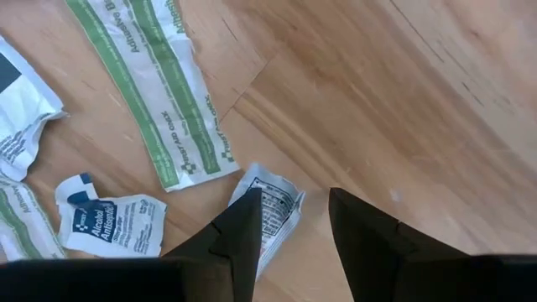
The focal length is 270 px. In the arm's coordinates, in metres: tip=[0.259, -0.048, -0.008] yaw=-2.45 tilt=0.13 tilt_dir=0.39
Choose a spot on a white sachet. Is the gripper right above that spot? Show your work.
White sachet: pixel (270, 209)
Spot straight below the gripper: (300, 192)
Offset right in the picture ≈ -0.013 m
Offset up in the picture ≈ -0.008 m
Picture right, in the arm's axes = (cos(yaw), sin(yaw)) = (cos(-2.45), sin(-2.45)) = (-0.770, -0.638)
Picture up, in the arm's axes = (-sin(yaw), cos(yaw)) = (0.638, -0.770)
Move = offset right × picture right + offset up × picture up = -0.013 × (-0.770, -0.638) + (-0.008) × (0.638, -0.770) = (0.005, 0.014) m
Target = tip + move = (0.259, -0.048) + (0.005, 0.014) = (0.264, -0.034) m
Distance to move = √(0.005² + 0.014²) = 0.015 m
Lined up (within 0.02 m)? 0.015 < 0.02, so yes
